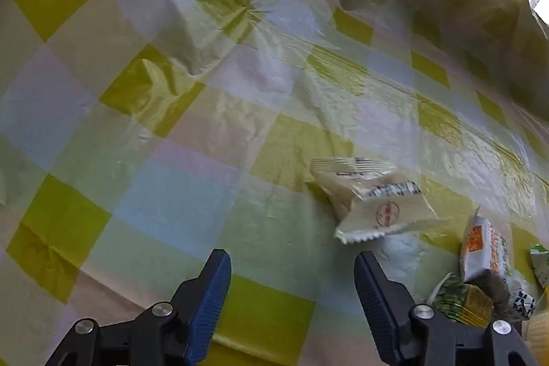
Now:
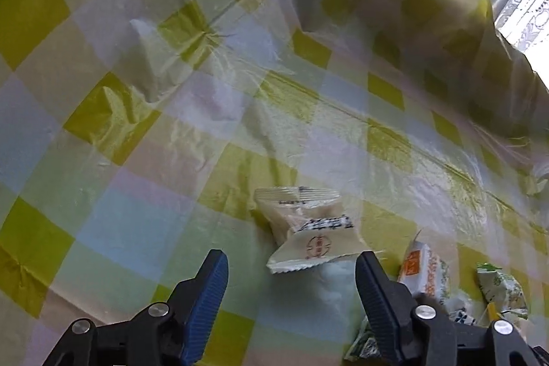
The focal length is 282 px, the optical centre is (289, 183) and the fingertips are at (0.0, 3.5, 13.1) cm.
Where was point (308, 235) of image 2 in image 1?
[376, 202]
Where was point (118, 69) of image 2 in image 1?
[158, 41]
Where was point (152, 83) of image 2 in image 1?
[194, 56]
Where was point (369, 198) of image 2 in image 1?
[425, 172]
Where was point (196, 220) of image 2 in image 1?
[248, 193]
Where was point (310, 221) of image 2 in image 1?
[377, 188]
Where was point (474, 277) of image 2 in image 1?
[527, 259]
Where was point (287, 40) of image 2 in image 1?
[328, 17]
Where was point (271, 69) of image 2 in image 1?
[315, 44]
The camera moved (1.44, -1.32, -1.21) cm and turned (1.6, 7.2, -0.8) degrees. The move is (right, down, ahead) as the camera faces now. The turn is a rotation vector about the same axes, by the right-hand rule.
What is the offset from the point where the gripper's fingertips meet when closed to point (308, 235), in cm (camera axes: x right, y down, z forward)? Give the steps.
Match in image 1: (376, 202)
Lens distortion: too large to triangulate
Depth by eye ~ 14.6 cm
Right of the camera = (x - centre x) * depth / focal length = (308 - 289) * 14.6 / 282 = 1.0 cm
Down from the camera = (y - centre y) * depth / focal length = (235 - 183) * 14.6 / 282 = 2.7 cm
Offset = (right, down, depth) - fingertips = (1.0, 2.7, 14.6) - (0.0, 3.5, 13.1) = (1.0, -0.8, 1.5) cm
Between the fingers? no
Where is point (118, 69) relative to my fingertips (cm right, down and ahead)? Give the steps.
Match in image 1: (158, 41)
Lens distortion: too large to triangulate
Depth by eye ~ 17.0 cm
Right of the camera ~ -12.8 cm
Down from the camera ~ -8.6 cm
Offset = (right, down, depth) - fingertips = (-12.8, -8.6, 17.0) - (0.0, 3.5, 13.1) = (-12.8, -12.1, 3.9) cm
Between the fingers? no
